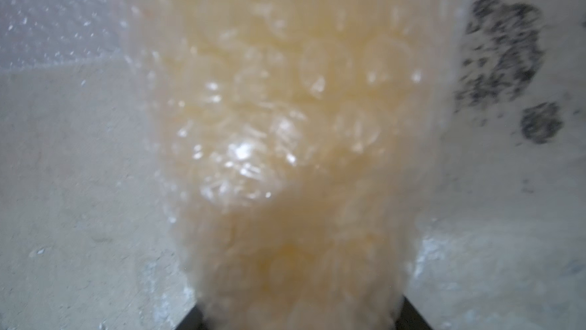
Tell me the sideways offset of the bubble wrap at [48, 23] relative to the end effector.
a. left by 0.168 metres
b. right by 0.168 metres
a.

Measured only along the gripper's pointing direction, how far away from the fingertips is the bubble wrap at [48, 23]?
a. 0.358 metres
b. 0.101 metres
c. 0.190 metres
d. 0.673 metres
b.

